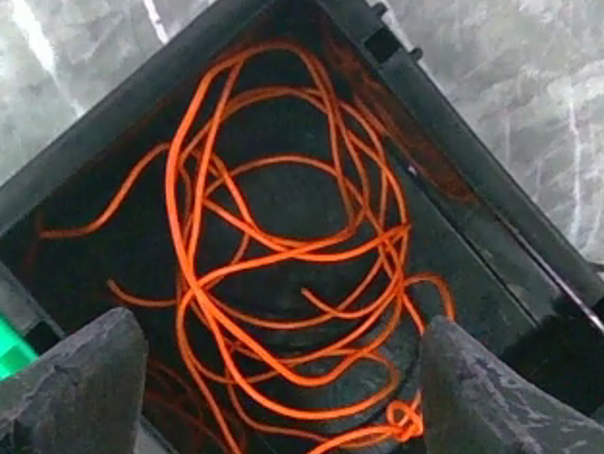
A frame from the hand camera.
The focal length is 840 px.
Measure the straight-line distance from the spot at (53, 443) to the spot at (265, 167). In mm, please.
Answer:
192 mm
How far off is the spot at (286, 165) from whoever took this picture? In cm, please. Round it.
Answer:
28 cm
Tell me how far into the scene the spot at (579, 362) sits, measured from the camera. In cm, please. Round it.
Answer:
27 cm
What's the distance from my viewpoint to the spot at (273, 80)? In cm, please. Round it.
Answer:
28 cm
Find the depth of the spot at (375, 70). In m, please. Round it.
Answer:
0.21 m
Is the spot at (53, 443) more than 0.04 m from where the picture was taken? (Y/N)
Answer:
Y
